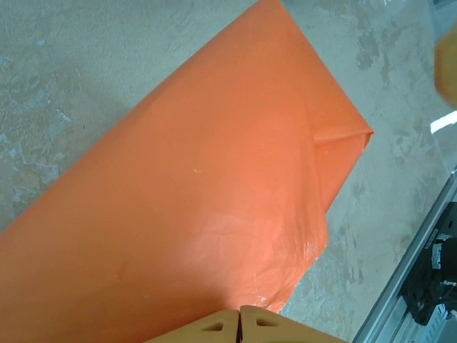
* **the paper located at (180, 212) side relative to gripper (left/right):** left
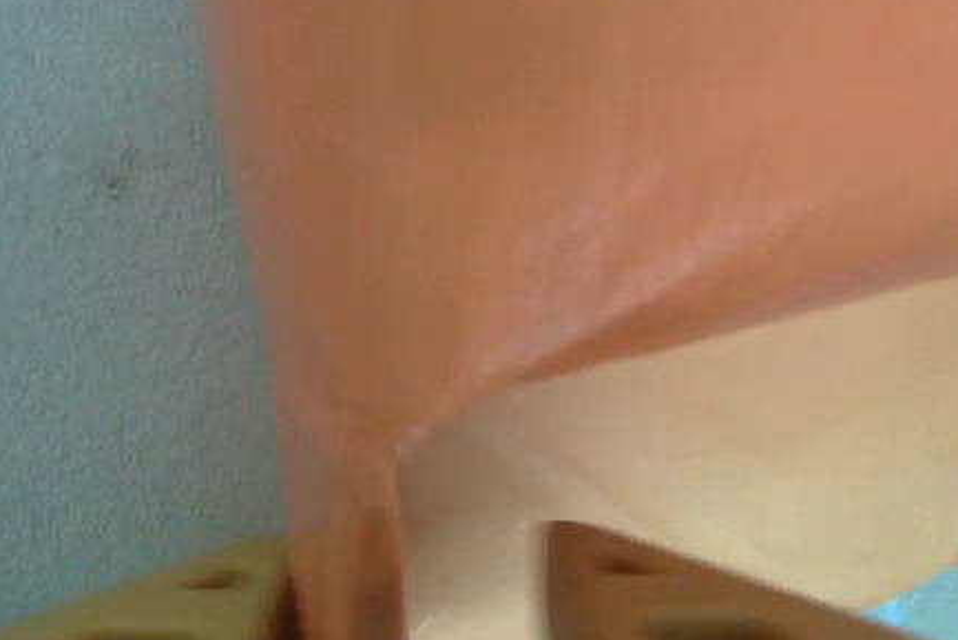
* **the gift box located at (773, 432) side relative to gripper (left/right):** right
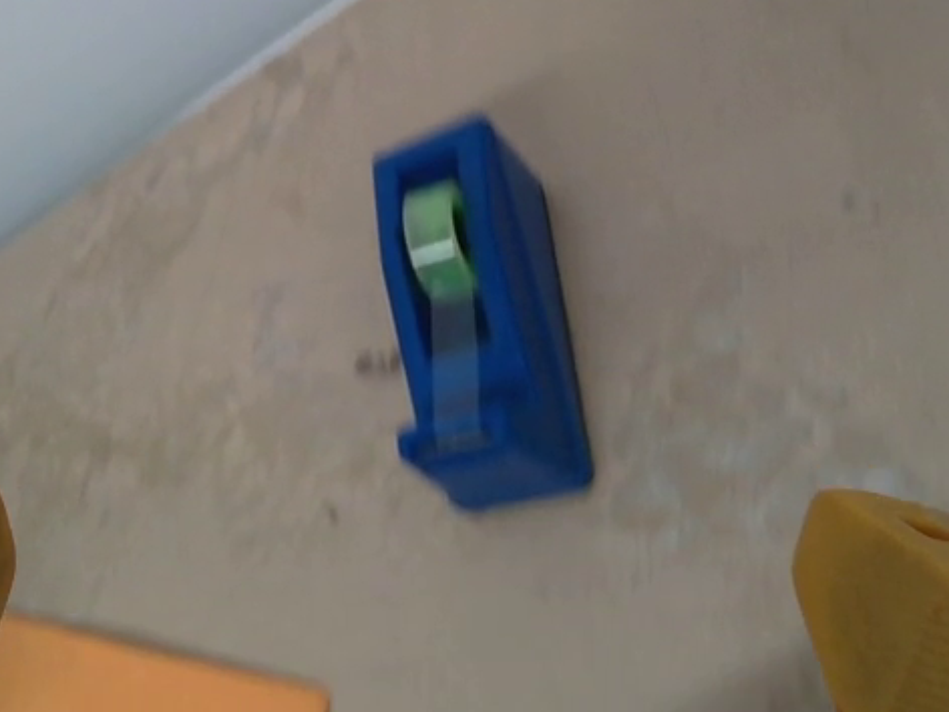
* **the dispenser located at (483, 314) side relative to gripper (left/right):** right
